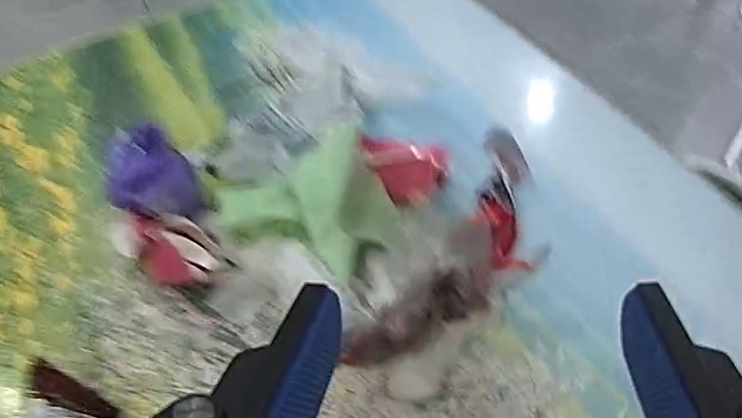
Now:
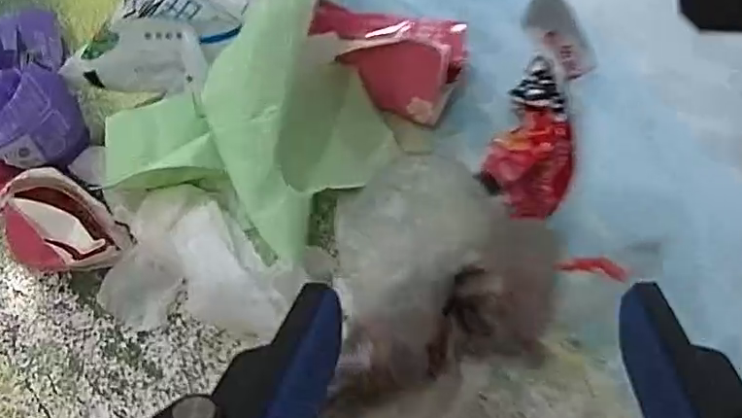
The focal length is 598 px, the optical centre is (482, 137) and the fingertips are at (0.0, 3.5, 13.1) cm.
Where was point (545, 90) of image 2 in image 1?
[498, 191]
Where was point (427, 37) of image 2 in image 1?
[424, 155]
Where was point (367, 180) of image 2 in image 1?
[385, 237]
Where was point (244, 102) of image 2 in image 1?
[317, 184]
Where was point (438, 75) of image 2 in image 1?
[430, 179]
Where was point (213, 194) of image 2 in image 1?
[295, 239]
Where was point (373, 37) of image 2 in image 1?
[389, 155]
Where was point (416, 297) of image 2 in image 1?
[420, 291]
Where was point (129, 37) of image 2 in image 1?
[240, 145]
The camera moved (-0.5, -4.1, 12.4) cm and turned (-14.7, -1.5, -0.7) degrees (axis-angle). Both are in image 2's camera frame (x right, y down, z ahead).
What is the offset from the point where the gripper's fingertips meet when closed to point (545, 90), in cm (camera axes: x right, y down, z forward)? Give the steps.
Same point in image 1: (498, 191)
Lens distortion: small
Without the rotation = (498, 191) rotated by (14.7, 1.5, 0.7) degrees = (514, 37)
Shift in y = 37 − 90 = -53 px
Pixels from centre = 37 − 137 = -100 px
Depth = (focal length × move down − pixels from centre × move ahead) ÷ shift = (598 × (-4.1) − (-100) × 12.4) ÷ (-53) = (-2451.8 − (-1240)) ÷ (-53) = -1211.8 ÷ (-53) = 22.9 cm
Right of the camera = (x − centre x) × depth ÷ focal length = (545 − 482) × 22.9 ÷ 598 = 2.4 cm
Down from the camera = (y − centre y) × depth ÷ focal length = (90 − 137) × 22.9 ÷ 598 = -1.8 cm
From the fingertips = (right, down, depth) − fingertips = (2.4, -1.8, 22.9) − (0.0, 3.5, 13.1) = (2.4, -5.3, 9.8) cm
Would closing now pinch that exact spot? no
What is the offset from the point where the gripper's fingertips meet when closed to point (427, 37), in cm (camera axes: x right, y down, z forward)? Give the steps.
Same point in image 1: (424, 155)
Lens distortion: small
Without the rotation = (424, 155) rotated by (14.7, 1.5, 0.7) degrees = (439, -1)
Shift in y = -1 − 37 = -38 px
Pixels from centre = -1 − 137 = -138 px
Depth = (focal length × move down − pixels from centre × move ahead) ÷ shift = (598 × (-4.1) − (-138) × 12.4) ÷ (-38) = (-2451.8 − (-1711.2)) ÷ (-38) = -740.6 ÷ (-38) = 19.5 cm
Right of the camera = (x − centre x) × depth ÷ focal length = (427 − 482) × 19.5 ÷ 598 = -1.8 cm
Down from the camera = (y − centre y) × depth ÷ focal length = (37 − 137) × 19.5 ÷ 598 = -3.3 cm
From the fingertips = (right, down, depth) − fingertips = (-1.8, -3.3, 19.5) − (0.0, 3.5, 13.1) = (-1.8, -6.8, 6.4) cm
Would closing now pinch that exact spot? no
